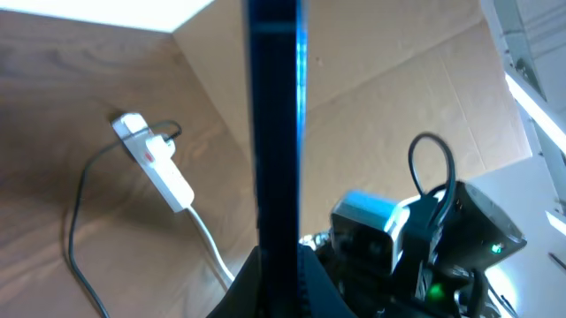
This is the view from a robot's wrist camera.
Question: What's the distance from my viewpoint to pixel (294, 210)?
A) 4.1 cm
B) 2.7 cm
C) 1.7 cm
D) 6.3 cm
Answer: D

Question: Depth estimate for pixel (215, 61), please.
A) 62.2 cm
B) 130.0 cm
C) 89.9 cm
D) 43.0 cm
Answer: C

Question: In this picture, how far from the camera is pixel (44, 103)?
A) 42.3 cm
B) 83.5 cm
Answer: A

Question: Quick one: depth of pixel (546, 182)?
A) 333.6 cm
B) 215.1 cm
C) 138.7 cm
Answer: A

Question: Compare pixel (236, 18) with pixel (10, 94): which one is closer to the camera?
A) pixel (236, 18)
B) pixel (10, 94)
Answer: B

Question: Checking: how far is pixel (316, 188) from my camera right now?
A) 411.9 cm
B) 158.6 cm
C) 98.4 cm
D) 255.5 cm
Answer: C

Question: Between pixel (236, 18) and pixel (215, 61), how far is it?
A) 14.3 cm
B) 22.7 cm
Answer: A

